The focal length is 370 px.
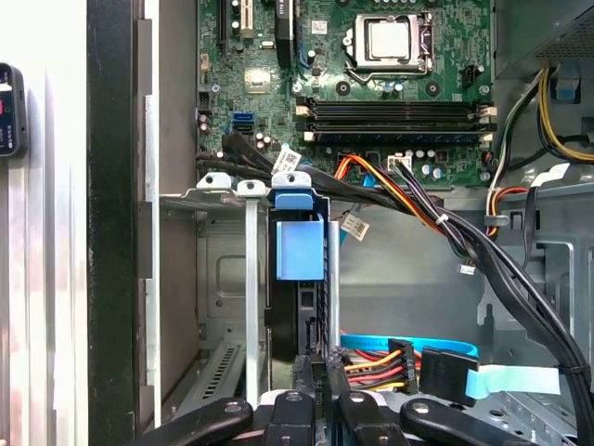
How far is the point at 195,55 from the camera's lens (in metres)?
0.30

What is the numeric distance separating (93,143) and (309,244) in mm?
98

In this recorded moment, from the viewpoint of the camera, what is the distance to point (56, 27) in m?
0.32

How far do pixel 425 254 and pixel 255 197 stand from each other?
210 millimetres

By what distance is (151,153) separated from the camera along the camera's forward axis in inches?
6.00

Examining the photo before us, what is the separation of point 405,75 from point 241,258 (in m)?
0.21

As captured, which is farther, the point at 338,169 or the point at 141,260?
the point at 338,169

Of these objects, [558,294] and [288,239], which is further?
[558,294]

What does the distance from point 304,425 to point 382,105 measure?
10.30 inches

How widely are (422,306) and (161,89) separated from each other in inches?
10.52

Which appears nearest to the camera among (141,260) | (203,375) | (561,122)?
(141,260)

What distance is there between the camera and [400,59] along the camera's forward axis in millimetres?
303

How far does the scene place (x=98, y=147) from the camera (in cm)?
14.5

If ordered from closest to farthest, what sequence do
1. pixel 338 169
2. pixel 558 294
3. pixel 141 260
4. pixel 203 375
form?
pixel 141 260, pixel 203 375, pixel 338 169, pixel 558 294

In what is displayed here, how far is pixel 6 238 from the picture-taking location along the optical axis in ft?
1.04

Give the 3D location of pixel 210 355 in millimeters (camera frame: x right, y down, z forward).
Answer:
(-73, 108, 308)

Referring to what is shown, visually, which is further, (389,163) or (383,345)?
(389,163)

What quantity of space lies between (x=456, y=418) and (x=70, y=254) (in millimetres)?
329

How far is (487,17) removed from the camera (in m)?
0.31

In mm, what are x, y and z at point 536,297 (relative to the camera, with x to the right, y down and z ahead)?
(140, 41, 212)

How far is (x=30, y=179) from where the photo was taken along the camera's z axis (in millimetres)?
318

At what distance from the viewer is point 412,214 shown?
0.844 feet

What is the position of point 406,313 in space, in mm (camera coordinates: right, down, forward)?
(97, 76, 324)
